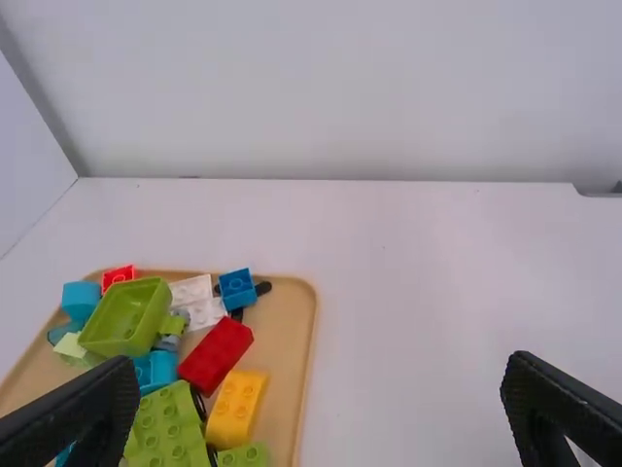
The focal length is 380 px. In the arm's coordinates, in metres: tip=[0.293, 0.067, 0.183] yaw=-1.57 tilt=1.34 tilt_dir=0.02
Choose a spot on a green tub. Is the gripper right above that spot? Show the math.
Green tub: pixel (125, 320)
Where the gripper would land: below the picture
Gap right in the picture ~ -0.198 m
Gap up in the picture ~ 0.172 m
Picture right, in the arm's axes = (cos(yaw), sin(yaw)) = (cos(-1.57), sin(-1.57)) = (0.001, -1.000)
Picture up, in the arm's axes = (-sin(yaw), cos(yaw)) = (1.000, 0.001)
Move = gap right * picture right + gap up * picture up = -0.198 * (0.001, -1.000) + 0.172 * (1.000, 0.001) = (0.172, 0.198) m
New position = tip + move = (0.293, 0.067) + (0.172, 0.198) = (0.465, 0.265) m
Length of the move = sqrt(0.172**2 + 0.198**2) = 0.262 m
Lined up (within 0.02 m)? 0.262 >= 0.02, so no
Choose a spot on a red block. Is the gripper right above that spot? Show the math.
Red block: pixel (216, 355)
Where the gripper would land: below the picture
Gap right in the picture ~ -0.105 m
Gap up in the picture ~ 0.135 m
Picture right, in the arm's axes = (cos(yaw), sin(yaw)) = (cos(-1.57), sin(-1.57)) = (0.001, -1.000)
Picture up, in the arm's axes = (-sin(yaw), cos(yaw)) = (1.000, 0.001)
Move = gap right * picture right + gap up * picture up = -0.105 * (0.001, -1.000) + 0.135 * (1.000, 0.001) = (0.135, 0.105) m
New position = tip + move = (0.293, 0.067) + (0.135, 0.105) = (0.428, 0.172) m
Length of the move = sqrt(0.135**2 + 0.105**2) = 0.171 m
Lined up (within 0.02 m)? 0.171 >= 0.02, so no
